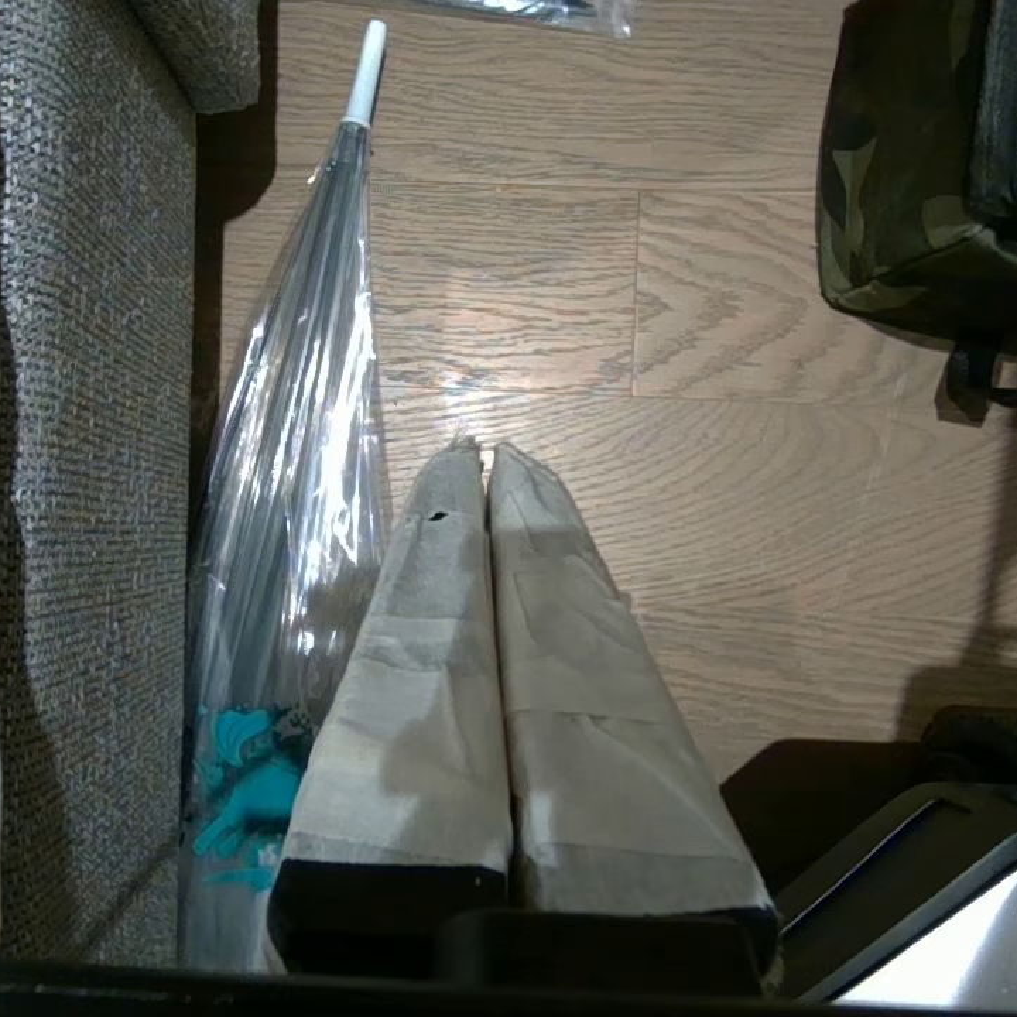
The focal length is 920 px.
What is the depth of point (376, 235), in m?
0.592
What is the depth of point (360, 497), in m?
0.558
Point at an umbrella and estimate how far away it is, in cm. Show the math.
Position in the image: (297, 489)
Endpoints: (209, 479), (383, 514)
Size in the image = √((383 - 209)² + (514 - 479)²) = 177 px
True size ≈ 10.8 cm
Distance = focal length × true size / size in the image = 920 × 10.8 / 177 = 56.1 cm
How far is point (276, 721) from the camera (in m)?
0.503
